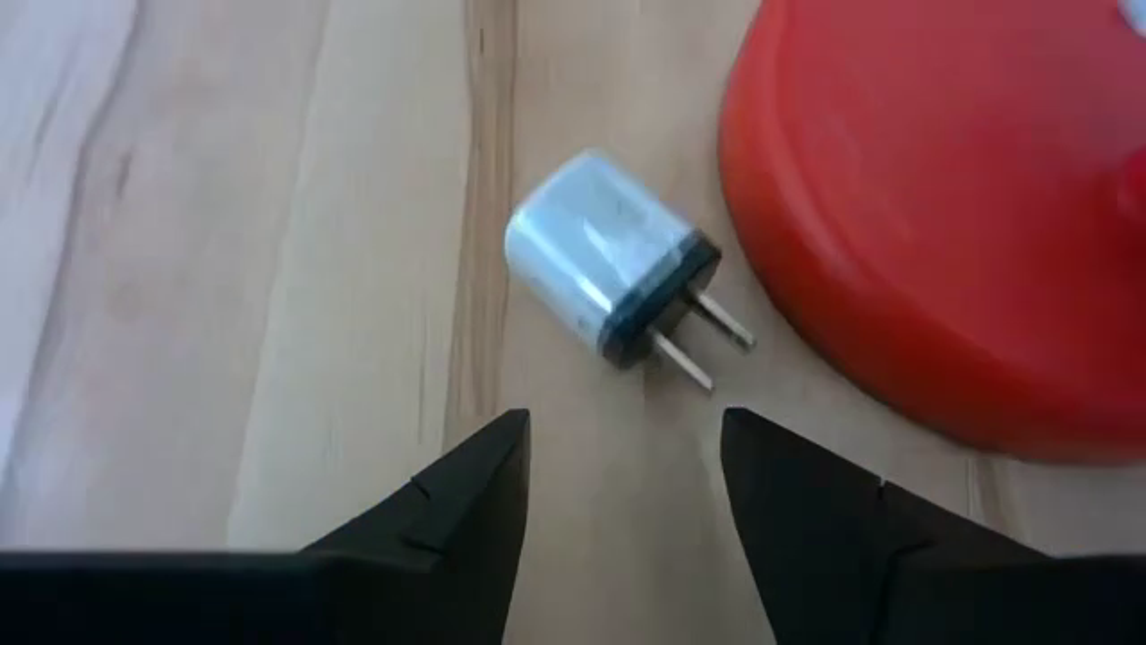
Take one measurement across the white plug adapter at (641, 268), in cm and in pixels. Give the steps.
Actual span ≈ 2.9 cm
Edge pixels: (580, 335), (685, 221)
Span in the image = √((685 − 580)² + (335 − 221)²) = 155 px
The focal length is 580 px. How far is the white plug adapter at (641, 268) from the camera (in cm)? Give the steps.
Distance from the camera = focal length × actual span / span in the image = 580 × 2.9 / 155 = 10.9 cm
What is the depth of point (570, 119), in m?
0.149
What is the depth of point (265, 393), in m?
0.127
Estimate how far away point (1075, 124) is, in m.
0.115
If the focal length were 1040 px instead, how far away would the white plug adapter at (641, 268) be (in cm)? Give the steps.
Distance from the camera = focal length × actual span / span in the image = 1040 × 2.9 / 155 = 19.5 cm
